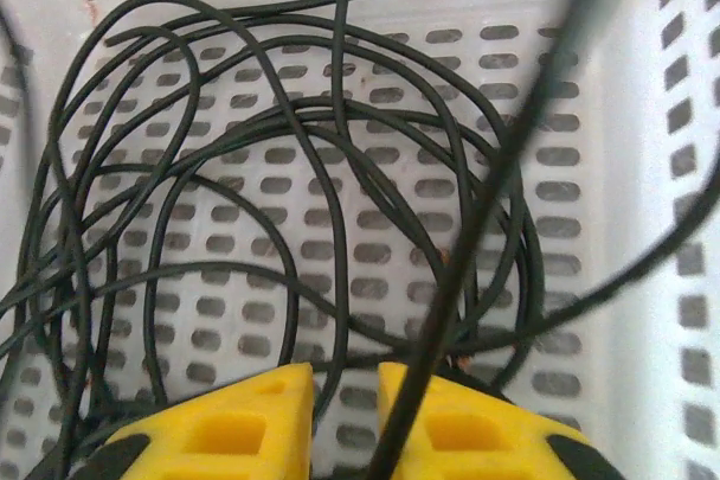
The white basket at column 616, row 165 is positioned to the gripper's right.
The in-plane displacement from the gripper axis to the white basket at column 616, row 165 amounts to 64 mm right and 35 mm up.
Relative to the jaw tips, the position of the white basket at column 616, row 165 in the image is higher.
